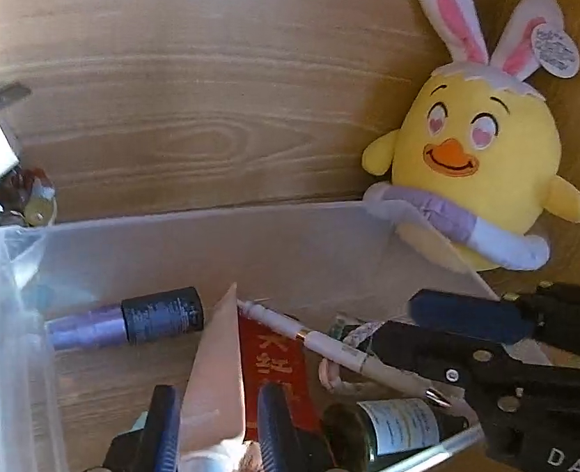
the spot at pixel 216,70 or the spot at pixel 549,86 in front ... The spot at pixel 216,70.
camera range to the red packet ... 8.9 inches.
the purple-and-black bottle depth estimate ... 8.4 inches.
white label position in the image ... 390,429
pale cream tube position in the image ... 213,398
